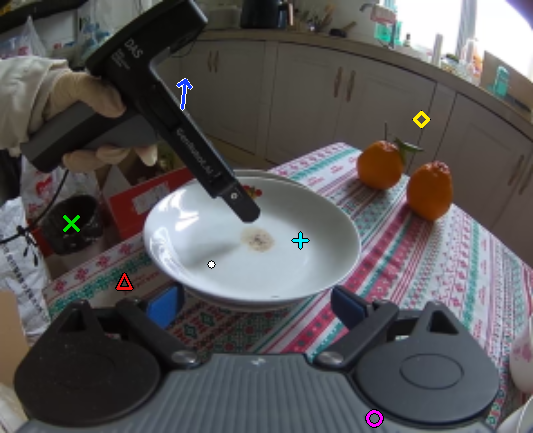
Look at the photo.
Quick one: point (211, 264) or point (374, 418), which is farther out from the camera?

point (211, 264)

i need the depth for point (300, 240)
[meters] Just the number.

0.214

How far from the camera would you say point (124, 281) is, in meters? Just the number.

0.210

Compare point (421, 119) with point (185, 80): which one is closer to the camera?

point (421, 119)

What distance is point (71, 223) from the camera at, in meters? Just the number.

0.758

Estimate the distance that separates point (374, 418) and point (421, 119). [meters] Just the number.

1.027

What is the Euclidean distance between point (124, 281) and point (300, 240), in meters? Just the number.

0.170

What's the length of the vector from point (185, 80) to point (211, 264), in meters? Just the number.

1.753

